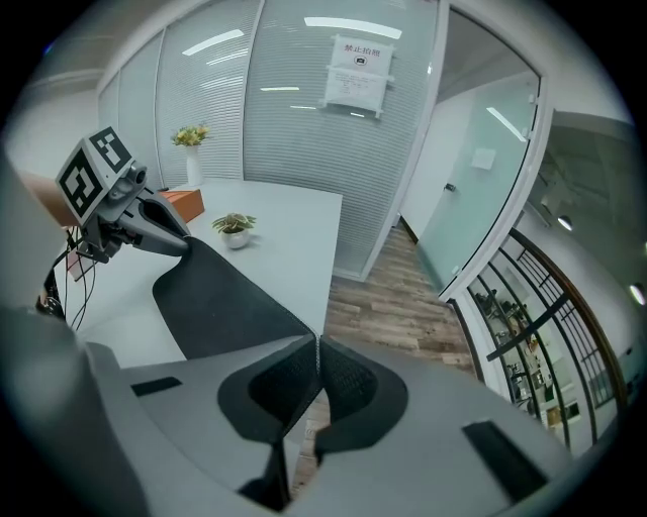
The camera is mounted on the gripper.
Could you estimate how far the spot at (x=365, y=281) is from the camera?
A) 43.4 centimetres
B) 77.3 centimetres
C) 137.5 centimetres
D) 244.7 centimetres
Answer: C
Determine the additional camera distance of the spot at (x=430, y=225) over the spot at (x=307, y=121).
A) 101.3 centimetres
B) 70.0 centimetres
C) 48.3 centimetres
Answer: A
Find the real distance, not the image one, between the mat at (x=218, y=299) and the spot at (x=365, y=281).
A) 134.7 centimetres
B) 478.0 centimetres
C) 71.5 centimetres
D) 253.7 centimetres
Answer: A
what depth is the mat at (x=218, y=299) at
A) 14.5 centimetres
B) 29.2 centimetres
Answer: A
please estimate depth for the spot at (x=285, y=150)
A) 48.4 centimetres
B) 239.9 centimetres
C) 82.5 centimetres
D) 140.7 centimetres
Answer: C
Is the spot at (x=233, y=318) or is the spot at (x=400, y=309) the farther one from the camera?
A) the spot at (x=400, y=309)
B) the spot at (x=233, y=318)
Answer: A
